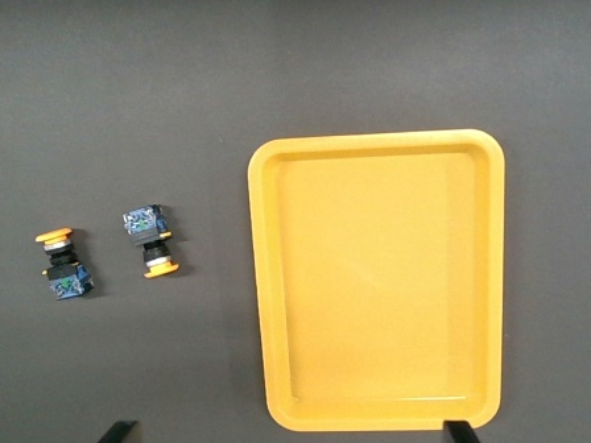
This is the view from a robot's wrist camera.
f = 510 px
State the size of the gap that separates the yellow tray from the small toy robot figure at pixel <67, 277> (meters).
0.203
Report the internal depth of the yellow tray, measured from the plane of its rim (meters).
0.027
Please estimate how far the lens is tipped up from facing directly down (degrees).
10
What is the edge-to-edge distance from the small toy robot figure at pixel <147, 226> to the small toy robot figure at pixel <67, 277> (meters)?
0.070
